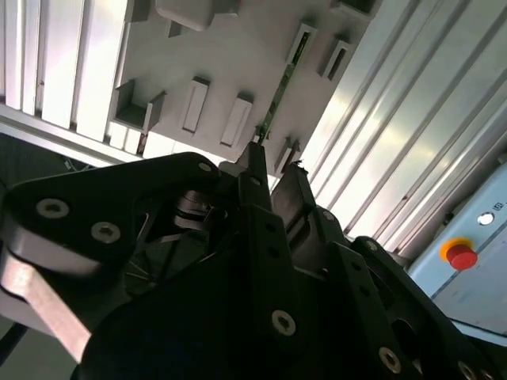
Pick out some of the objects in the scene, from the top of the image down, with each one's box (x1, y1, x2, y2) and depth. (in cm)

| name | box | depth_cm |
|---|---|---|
| light blue control panel | [408, 164, 507, 346] | 41.2 |
| red emergency stop button | [446, 244, 478, 271] | 34.8 |

